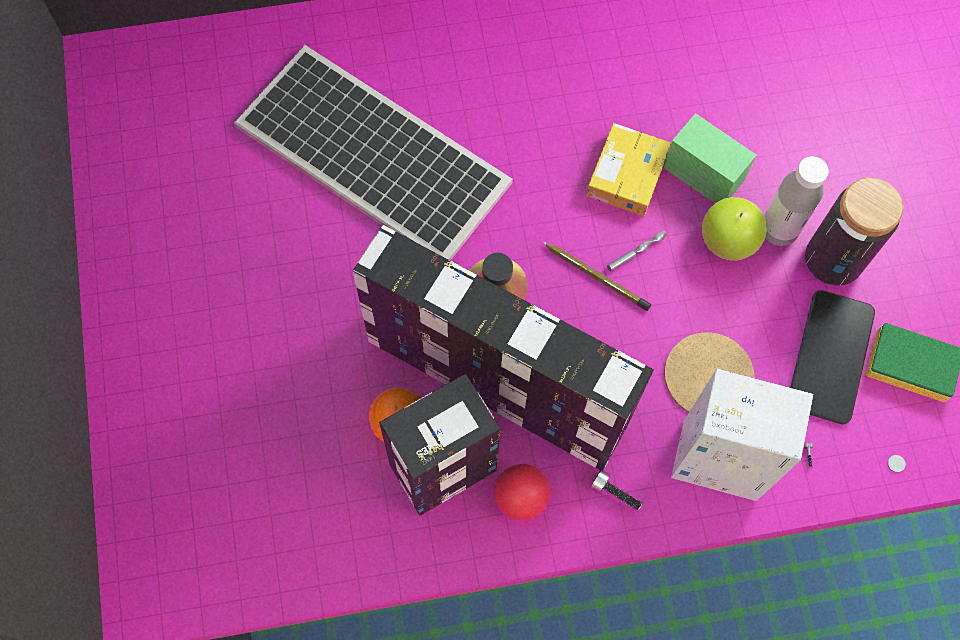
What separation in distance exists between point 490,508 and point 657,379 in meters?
0.23

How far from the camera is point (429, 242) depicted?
1327 mm

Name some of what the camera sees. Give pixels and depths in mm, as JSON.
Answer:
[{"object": "jar", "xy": [854, 231], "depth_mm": 1213}, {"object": "box", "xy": [628, 169], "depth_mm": 1346}]

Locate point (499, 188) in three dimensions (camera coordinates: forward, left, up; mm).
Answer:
(1351, -22, 148)

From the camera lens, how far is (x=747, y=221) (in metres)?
1.29

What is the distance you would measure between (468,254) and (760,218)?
321mm

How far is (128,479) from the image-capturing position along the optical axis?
1.24 metres

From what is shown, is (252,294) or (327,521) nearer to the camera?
(327,521)

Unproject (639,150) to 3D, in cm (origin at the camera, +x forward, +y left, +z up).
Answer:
(135.4, -18.0, 19.1)

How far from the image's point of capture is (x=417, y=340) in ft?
3.93

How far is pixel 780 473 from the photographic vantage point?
1132mm

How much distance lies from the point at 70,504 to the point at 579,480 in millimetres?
506

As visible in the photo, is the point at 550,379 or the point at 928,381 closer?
the point at 550,379

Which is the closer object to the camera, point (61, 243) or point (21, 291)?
point (21, 291)

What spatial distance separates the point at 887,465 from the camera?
4.128 feet

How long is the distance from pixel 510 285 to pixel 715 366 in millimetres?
261

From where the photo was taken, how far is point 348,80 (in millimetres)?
1395

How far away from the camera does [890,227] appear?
1198 millimetres
